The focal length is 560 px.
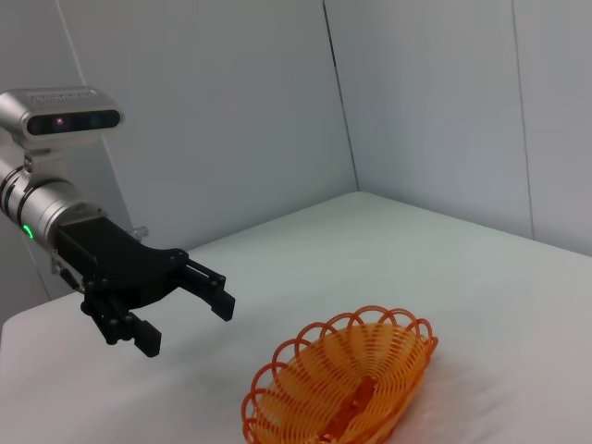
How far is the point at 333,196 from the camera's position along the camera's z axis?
101.7 cm

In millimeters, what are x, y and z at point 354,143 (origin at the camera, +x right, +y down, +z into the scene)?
(93, -141, 990)

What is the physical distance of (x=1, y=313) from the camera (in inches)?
47.67

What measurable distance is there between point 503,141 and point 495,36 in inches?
4.82

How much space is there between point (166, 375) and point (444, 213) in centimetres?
46.9

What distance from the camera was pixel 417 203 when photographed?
2.892 ft

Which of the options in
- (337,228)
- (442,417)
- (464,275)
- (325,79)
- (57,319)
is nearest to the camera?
(442,417)

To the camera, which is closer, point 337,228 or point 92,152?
point 337,228

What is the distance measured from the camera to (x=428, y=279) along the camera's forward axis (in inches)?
24.58

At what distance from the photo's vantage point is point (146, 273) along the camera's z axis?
0.454m

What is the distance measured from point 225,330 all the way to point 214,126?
15.59 inches

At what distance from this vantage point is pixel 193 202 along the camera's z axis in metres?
0.916

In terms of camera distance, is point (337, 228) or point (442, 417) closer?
point (442, 417)

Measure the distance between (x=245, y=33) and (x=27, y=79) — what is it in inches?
19.68

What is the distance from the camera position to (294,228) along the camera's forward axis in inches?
35.36

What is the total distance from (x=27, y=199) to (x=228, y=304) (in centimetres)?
20.4

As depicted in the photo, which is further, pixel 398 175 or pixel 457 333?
pixel 398 175

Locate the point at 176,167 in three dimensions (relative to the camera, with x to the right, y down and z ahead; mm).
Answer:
(-200, -89, 892)

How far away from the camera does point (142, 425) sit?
487 millimetres

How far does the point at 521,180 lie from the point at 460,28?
195 millimetres

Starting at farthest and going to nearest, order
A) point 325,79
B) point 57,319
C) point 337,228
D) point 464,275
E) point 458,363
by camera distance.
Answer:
point 325,79 > point 337,228 > point 57,319 > point 464,275 > point 458,363

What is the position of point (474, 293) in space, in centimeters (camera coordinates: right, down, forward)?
(17.6, 7.1, 57.2)

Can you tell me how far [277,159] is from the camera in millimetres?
955
